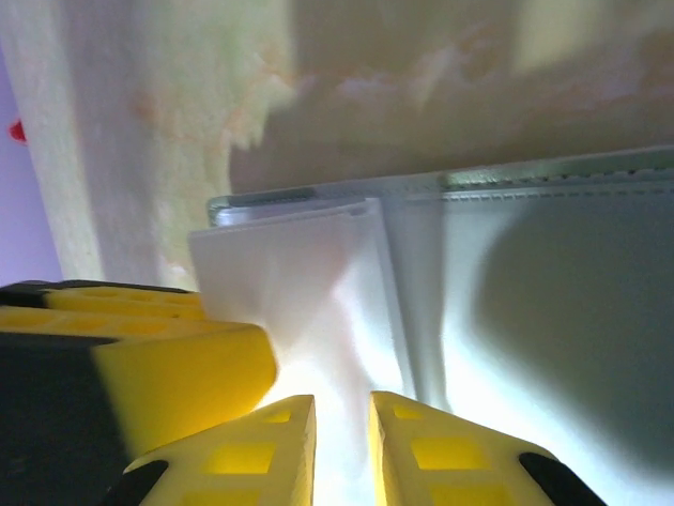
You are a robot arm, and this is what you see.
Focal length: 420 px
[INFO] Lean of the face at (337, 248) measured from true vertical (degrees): 55
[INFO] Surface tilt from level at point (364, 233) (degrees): 59
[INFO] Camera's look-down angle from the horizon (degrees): 40
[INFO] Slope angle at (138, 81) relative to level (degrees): 0
